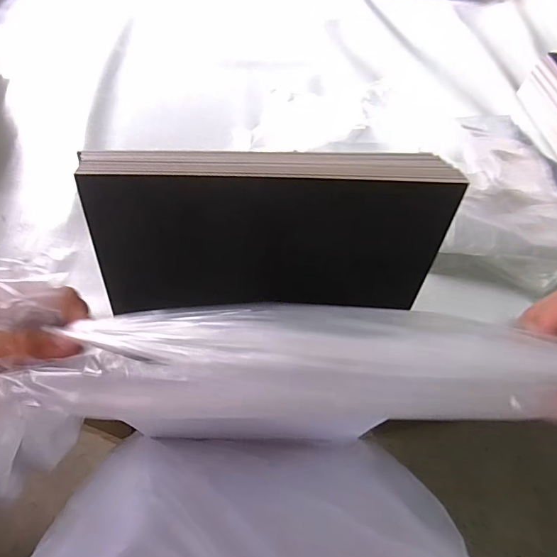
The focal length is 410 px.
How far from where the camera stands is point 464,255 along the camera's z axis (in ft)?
1.683

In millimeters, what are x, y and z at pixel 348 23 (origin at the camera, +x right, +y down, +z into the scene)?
(130, -507, 856)

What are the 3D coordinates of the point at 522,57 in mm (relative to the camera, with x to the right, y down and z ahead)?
(456, -421, 860)

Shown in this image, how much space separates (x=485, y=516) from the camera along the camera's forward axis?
1.121m

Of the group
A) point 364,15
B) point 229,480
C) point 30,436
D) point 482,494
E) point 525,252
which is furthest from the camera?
point 482,494

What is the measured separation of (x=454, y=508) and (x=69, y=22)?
146.3 cm

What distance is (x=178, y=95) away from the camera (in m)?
0.647

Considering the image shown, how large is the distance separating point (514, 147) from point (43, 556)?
69.2cm

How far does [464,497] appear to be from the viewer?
1.166 metres

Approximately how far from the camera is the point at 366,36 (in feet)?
2.758

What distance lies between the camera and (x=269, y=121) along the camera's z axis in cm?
64.7

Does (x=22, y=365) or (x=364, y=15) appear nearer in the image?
(x=22, y=365)

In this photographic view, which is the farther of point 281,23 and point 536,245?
point 281,23

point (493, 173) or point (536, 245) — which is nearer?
point (536, 245)

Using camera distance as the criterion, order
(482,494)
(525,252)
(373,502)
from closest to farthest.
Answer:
1. (373,502)
2. (525,252)
3. (482,494)

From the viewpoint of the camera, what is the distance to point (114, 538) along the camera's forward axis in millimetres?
257

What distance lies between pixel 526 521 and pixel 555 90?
0.955 metres

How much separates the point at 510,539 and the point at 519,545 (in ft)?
0.064

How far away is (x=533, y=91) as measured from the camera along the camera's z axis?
2.072ft

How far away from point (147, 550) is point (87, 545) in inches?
1.50

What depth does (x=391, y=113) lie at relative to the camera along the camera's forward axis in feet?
1.998

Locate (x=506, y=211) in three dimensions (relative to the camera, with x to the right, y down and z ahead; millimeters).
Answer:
(268, -80, 535)

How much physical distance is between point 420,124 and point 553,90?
17.3 centimetres
